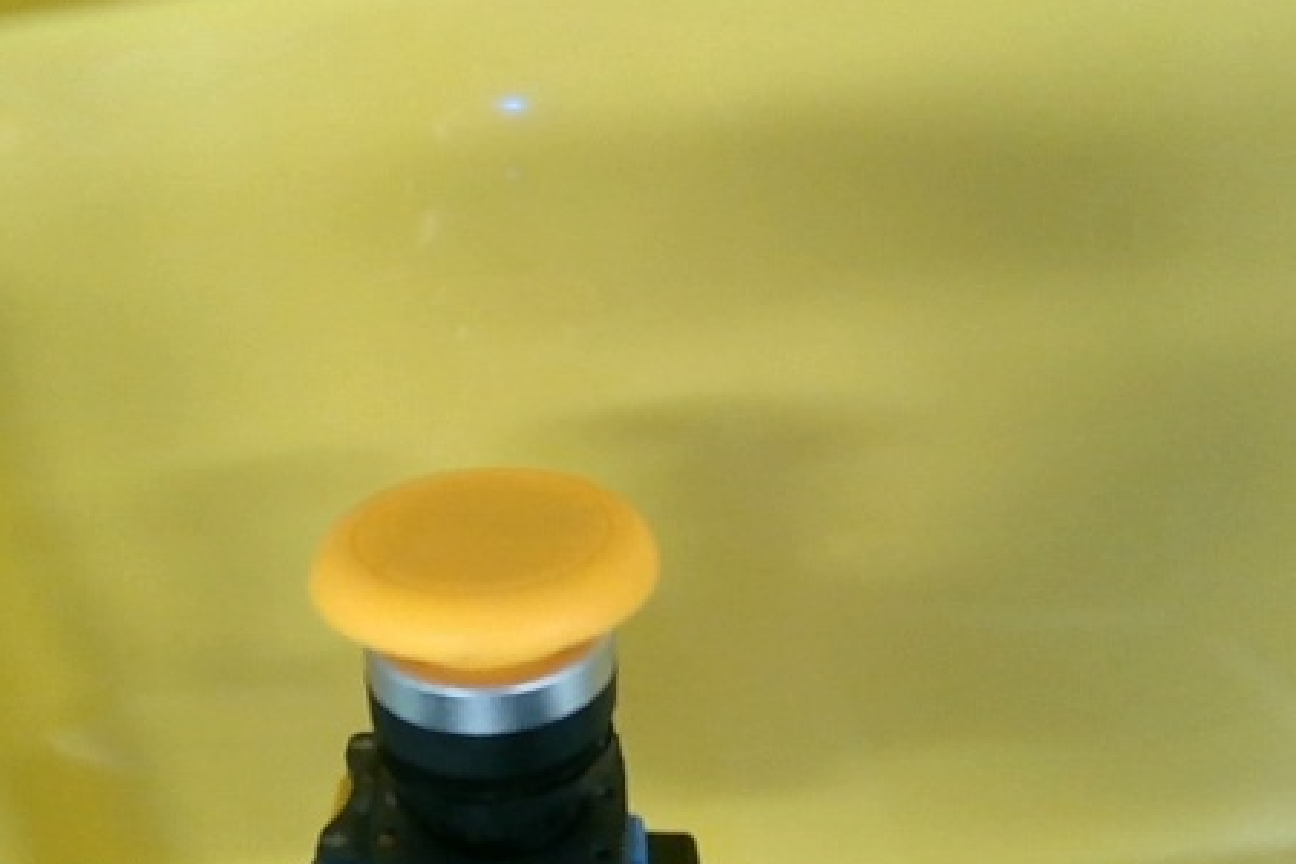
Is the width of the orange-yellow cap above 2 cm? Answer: yes
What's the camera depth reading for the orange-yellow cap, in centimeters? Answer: around 12.1 cm
